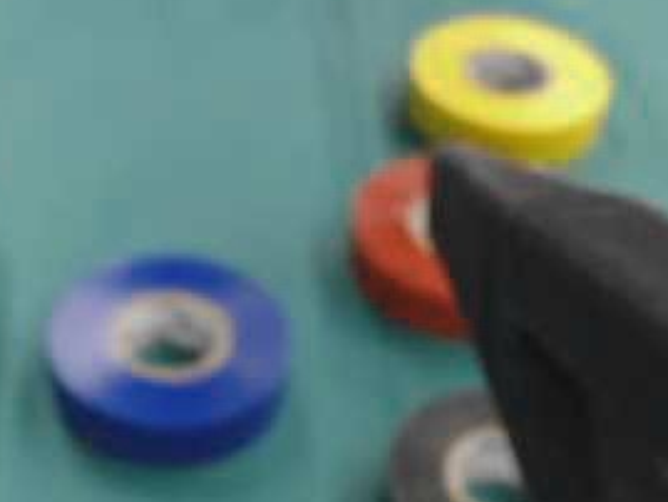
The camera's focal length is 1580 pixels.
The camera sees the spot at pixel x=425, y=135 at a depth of 60.4 centimetres.
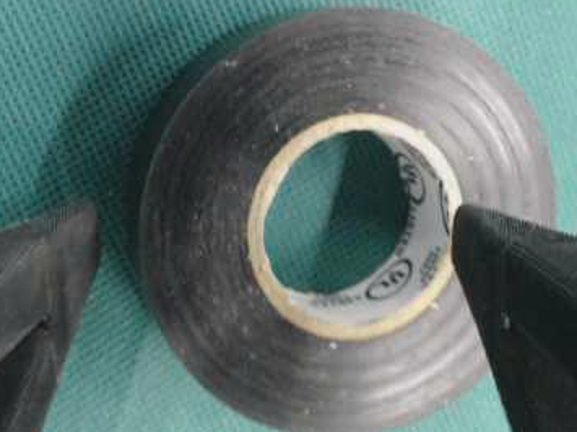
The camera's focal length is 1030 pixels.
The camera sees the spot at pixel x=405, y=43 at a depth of 15.8 centimetres.
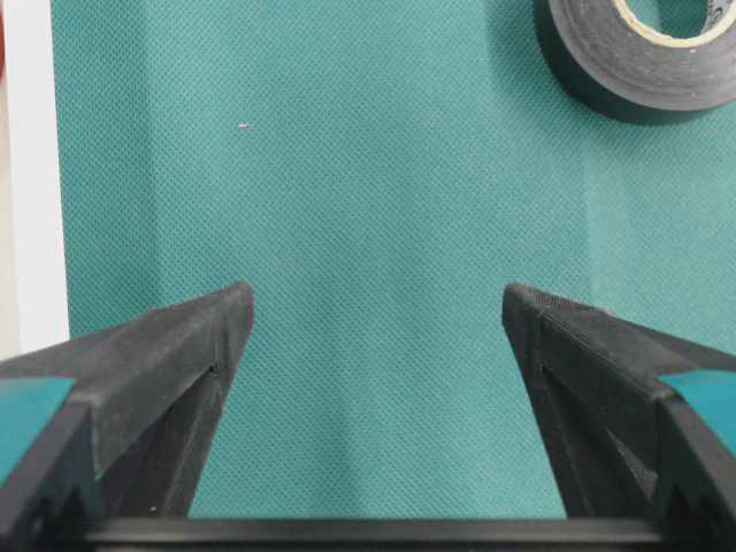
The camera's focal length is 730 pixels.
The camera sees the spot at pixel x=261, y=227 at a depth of 20.9 centimetres.
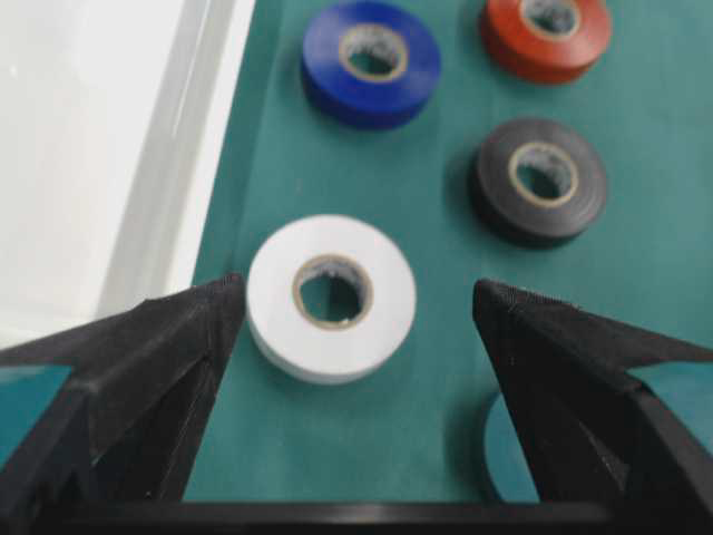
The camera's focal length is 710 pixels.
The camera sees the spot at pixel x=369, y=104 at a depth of 35.8 centimetres.
